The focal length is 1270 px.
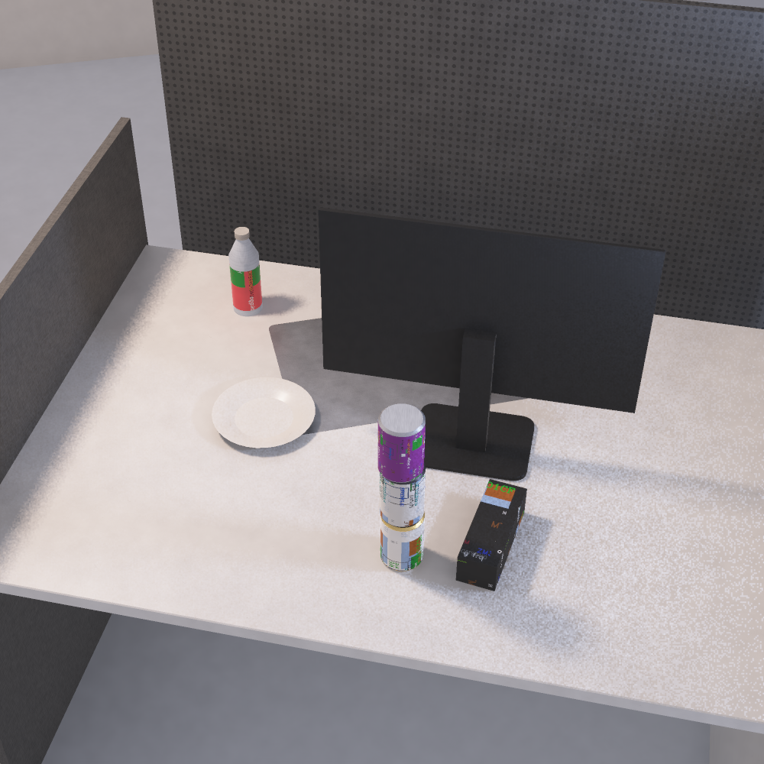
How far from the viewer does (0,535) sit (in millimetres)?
2211

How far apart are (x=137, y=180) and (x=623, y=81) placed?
1055 millimetres

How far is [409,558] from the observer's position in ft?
7.00

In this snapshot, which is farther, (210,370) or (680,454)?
(210,370)

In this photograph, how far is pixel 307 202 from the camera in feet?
9.83

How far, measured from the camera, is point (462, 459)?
234.3 cm

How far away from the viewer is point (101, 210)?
2580 millimetres

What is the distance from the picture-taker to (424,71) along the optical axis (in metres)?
2.71

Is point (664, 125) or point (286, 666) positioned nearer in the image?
point (664, 125)

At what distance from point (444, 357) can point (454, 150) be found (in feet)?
2.40

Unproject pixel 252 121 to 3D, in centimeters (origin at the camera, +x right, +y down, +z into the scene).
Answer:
(-29.5, -59.2, 288.1)

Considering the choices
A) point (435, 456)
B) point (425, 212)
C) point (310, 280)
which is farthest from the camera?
point (425, 212)

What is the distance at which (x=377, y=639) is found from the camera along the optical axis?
2051mm

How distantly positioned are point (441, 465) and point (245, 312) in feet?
1.96

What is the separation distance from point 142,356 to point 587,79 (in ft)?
3.56

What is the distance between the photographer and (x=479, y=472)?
7.609ft

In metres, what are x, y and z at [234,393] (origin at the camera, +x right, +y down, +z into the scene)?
(-0.287, 0.022, 2.468)

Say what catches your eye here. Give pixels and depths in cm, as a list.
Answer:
- bottle (245, 275): 259.7 cm
- can (401, 442): 194.5 cm
